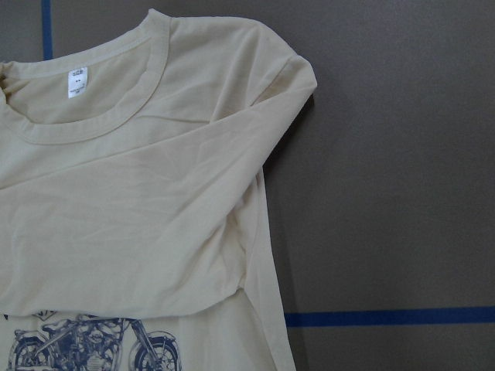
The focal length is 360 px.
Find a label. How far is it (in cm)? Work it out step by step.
Pixel: (78, 76)
Edges: (77, 69), (77, 95)
Span in pixels = 95 - 69 = 26 px
Real span ≈ 2.4 cm
Distance from the camera = focal length * real span / span in pixels = 360 * 2.4 / 26 = 33.2 cm
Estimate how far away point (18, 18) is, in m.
0.34
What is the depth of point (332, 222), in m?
0.25
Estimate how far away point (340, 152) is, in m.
0.25
